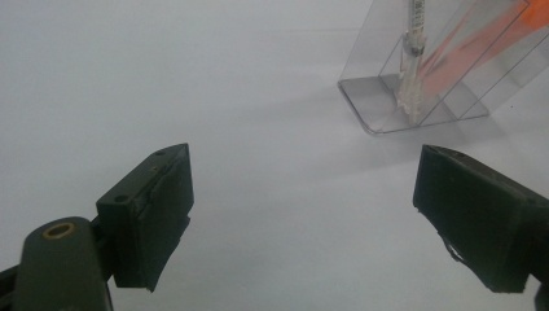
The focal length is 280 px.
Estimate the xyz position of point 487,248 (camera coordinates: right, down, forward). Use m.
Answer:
(0.055, 0.024, 0.072)

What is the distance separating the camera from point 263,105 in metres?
0.20

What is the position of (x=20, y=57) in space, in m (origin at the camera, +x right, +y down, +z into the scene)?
(-0.174, -0.067, 0.191)

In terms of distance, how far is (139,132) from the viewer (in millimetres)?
171

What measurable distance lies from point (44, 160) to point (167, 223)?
0.394ft

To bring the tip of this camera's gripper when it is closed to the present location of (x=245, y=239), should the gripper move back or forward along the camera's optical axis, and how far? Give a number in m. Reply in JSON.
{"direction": "forward", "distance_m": 0.032}

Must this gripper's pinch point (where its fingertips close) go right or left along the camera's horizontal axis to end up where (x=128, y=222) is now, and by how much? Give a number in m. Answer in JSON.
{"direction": "left", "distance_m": 0.042}

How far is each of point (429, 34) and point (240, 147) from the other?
0.420 feet

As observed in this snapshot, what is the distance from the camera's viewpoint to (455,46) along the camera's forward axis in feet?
0.48

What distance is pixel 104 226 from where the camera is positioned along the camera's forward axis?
0.209 feet

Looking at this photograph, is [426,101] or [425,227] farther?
[426,101]

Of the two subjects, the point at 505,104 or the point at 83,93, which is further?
the point at 505,104

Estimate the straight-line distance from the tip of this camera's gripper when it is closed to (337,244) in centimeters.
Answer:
6.4

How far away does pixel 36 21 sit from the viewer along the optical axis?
8.43 inches

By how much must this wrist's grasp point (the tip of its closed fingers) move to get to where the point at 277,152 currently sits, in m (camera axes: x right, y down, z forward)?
(-0.008, -0.004, 0.068)

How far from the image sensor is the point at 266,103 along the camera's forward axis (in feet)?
0.67

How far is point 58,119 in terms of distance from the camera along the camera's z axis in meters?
0.17

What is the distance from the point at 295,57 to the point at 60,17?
0.627 ft

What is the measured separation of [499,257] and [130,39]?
0.836ft

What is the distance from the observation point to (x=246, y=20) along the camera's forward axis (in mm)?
262

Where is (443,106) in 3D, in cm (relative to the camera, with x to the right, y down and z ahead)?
(12.0, -3.5, 19.9)

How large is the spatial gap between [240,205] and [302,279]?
0.162 ft

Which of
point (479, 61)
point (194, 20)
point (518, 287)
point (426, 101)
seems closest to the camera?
point (518, 287)

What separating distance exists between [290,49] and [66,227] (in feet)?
0.73

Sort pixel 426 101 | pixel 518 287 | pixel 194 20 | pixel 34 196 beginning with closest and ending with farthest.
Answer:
pixel 518 287
pixel 34 196
pixel 426 101
pixel 194 20

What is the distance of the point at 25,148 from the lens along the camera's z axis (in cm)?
15.3
